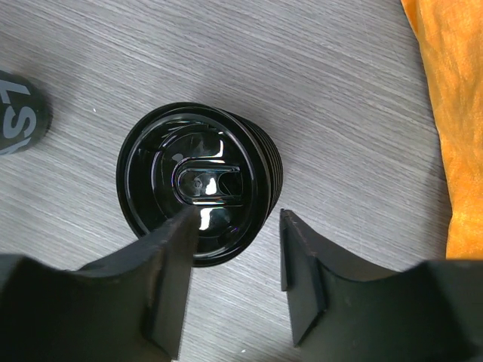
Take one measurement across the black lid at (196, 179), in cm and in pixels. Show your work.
Physical size ~ 8.7 cm
Endpoints: (125, 142), (266, 216)
Apparent size = sqrt((266 - 125)**2 + (216 - 142)**2) = 159 px
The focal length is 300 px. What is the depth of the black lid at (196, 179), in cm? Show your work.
Depth = focal length * physical size / apparent size = 300 * 8.7 / 159 = 16.4 cm
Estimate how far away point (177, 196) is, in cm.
17.5
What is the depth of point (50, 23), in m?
0.24
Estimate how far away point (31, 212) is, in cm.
26.8
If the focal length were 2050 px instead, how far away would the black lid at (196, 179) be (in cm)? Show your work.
Depth = focal length * physical size / apparent size = 2050 * 8.7 / 159 = 112.2 cm
